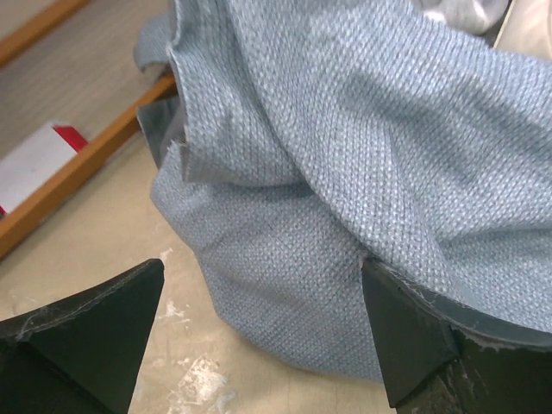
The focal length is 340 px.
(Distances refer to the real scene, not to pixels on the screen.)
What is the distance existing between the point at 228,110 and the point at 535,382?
0.12 metres

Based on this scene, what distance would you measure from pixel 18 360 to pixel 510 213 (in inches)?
6.79

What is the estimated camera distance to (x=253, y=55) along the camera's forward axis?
12.7cm

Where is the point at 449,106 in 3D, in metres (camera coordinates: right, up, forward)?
(0.070, 0.043, 0.137)

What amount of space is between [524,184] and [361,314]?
0.09m

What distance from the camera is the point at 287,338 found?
19.1 centimetres

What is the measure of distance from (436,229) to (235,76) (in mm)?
109

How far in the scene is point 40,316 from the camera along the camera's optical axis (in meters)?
0.08

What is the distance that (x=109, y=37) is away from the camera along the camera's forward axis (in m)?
0.33

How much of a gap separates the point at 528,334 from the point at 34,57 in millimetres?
431

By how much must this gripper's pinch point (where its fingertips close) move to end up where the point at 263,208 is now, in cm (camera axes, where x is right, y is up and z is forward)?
(0.0, 2.6, 2.3)

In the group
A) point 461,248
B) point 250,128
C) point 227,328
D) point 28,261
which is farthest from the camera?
point 28,261

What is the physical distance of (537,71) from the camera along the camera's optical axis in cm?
13.7

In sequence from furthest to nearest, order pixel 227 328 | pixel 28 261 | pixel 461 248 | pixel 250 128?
pixel 28 261
pixel 227 328
pixel 461 248
pixel 250 128

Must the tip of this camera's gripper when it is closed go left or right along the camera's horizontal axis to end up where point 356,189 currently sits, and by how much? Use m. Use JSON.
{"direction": "right", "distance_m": 0.040}

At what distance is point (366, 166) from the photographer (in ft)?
0.47

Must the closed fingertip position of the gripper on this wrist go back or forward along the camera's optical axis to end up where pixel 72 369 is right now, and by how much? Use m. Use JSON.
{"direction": "back", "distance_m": 0.067}

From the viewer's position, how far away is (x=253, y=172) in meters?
0.15

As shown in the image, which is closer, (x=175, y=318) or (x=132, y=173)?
(x=175, y=318)

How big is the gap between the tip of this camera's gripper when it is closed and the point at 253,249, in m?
0.03

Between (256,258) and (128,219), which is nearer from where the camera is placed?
(256,258)

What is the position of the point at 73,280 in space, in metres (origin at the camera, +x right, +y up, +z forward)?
(-0.149, -0.051, 0.239)

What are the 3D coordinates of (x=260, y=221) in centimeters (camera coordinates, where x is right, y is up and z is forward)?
(-1.0, -0.6, 17.2)

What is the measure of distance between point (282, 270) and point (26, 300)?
19.8cm

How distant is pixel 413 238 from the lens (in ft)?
0.43

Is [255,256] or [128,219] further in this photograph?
[128,219]

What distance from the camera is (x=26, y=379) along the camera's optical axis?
0.219 ft
